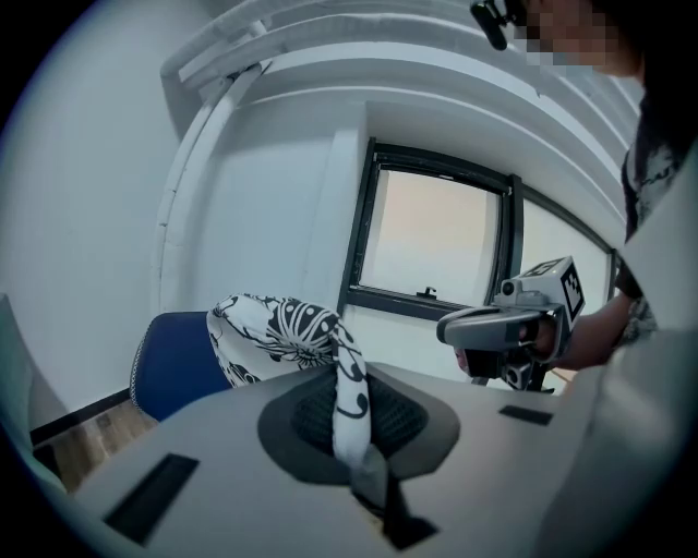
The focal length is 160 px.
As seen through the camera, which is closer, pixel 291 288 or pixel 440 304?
pixel 291 288

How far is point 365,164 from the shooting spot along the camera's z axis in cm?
74.8

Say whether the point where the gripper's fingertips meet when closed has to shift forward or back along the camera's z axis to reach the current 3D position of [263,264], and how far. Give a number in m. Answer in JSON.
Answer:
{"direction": "forward", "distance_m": 0.515}

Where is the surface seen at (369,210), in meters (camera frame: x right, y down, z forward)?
(0.101, -0.352, 0.793)

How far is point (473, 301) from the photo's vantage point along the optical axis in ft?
2.636

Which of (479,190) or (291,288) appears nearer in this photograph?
(291,288)

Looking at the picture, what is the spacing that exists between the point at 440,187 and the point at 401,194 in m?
0.230

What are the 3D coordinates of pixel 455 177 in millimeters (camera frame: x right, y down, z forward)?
(574, -560, 715)

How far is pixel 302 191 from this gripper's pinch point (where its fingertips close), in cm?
64.6

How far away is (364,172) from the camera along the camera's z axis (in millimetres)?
754

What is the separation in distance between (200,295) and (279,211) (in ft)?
2.085

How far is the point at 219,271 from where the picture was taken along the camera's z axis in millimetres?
666

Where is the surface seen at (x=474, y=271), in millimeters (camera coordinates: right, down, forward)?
(706, -47, 794)

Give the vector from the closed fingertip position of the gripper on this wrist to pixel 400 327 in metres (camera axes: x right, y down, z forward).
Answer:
(0.268, 0.201, 0.732)

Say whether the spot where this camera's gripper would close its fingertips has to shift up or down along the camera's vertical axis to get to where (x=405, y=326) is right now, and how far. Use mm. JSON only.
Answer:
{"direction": "down", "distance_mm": 194}

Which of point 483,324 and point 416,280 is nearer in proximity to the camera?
point 483,324

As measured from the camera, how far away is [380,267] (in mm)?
867

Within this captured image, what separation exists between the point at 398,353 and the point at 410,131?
118.1 centimetres

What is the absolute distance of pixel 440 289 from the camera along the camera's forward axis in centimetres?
82.8

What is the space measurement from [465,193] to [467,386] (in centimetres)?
108.8

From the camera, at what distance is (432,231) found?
81.5 centimetres

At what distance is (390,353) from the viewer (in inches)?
33.81

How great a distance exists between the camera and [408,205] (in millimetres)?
823

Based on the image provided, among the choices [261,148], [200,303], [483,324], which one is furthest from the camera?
[200,303]

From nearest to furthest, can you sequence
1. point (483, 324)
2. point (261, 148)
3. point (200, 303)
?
point (483, 324) → point (261, 148) → point (200, 303)

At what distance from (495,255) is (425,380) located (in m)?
1.061

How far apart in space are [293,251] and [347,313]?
0.449 meters
